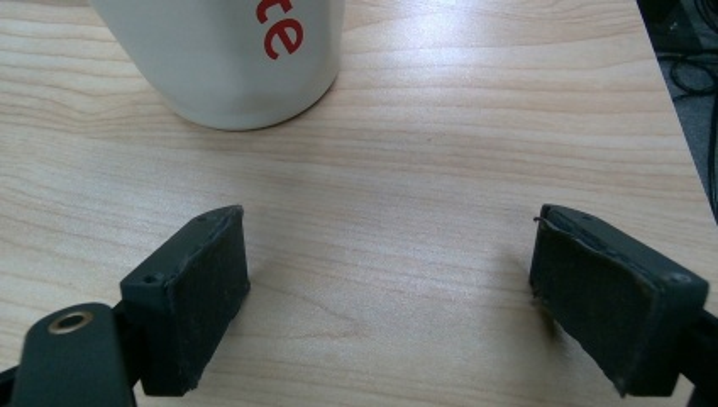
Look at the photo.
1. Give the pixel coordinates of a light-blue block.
I can't tell, because I don't see any light-blue block.
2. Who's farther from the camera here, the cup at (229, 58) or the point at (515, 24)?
I think the point at (515, 24).
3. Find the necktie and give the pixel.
I can't see the necktie here.
